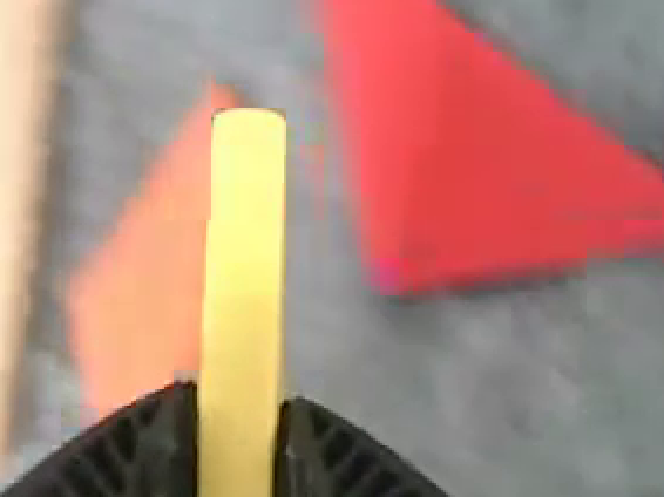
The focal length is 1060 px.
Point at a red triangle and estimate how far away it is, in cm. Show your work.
Location: (486, 153)
Endpoints: (364, 262), (518, 61)
Apparent size = √((518 - 364)² + (262 - 61)²) = 253 px
Actual size ≈ 4.8 cm
Depth = focal length × actual size / apparent size = 1060 × 4.8 / 253 = 20.1 cm
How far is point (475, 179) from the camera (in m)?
0.206
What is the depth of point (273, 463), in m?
0.127
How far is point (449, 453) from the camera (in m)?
0.216
